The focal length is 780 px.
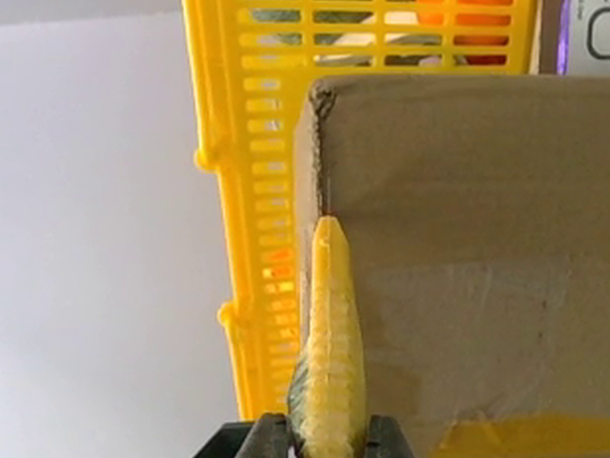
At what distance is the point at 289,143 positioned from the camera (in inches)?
22.95

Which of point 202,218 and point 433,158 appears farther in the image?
point 202,218

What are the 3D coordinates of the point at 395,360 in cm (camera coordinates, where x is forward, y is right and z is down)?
(20.9, 2.5, 3.6)

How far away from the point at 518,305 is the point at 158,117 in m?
0.874

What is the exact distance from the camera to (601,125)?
0.672ft

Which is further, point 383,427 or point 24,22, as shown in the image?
point 24,22

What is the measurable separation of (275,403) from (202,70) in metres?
0.317

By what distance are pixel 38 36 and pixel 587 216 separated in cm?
97.0

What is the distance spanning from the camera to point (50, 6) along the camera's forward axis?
40.84 inches

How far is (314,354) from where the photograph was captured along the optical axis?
13.3 cm

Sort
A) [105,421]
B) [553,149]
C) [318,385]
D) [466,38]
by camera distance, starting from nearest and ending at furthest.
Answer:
[318,385]
[553,149]
[466,38]
[105,421]

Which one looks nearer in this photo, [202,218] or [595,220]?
[595,220]

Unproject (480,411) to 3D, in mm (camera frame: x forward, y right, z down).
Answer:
(212, 50, 51)

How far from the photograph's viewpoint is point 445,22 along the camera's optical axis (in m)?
0.555

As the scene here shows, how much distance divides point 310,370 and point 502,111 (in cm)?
10.5

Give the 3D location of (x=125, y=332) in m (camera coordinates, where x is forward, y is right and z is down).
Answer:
(0.989, -0.225, 0.132)

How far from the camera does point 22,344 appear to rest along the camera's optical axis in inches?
38.93

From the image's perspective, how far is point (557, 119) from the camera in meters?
0.205

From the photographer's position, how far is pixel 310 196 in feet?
0.711

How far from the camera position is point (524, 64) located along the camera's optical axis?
22.86 inches

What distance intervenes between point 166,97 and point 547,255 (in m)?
0.881

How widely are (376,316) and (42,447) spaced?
876mm

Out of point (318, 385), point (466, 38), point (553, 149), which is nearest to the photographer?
point (318, 385)
